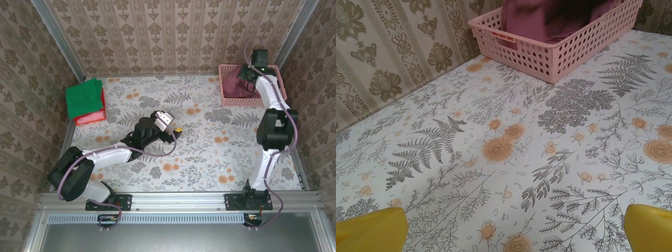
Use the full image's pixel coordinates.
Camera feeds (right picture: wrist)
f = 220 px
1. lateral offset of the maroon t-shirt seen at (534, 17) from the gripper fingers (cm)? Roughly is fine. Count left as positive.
-4
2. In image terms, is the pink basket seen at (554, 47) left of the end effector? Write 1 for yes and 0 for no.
0
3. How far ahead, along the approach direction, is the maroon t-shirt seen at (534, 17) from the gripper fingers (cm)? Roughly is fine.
43
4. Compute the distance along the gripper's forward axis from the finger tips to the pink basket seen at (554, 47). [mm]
317
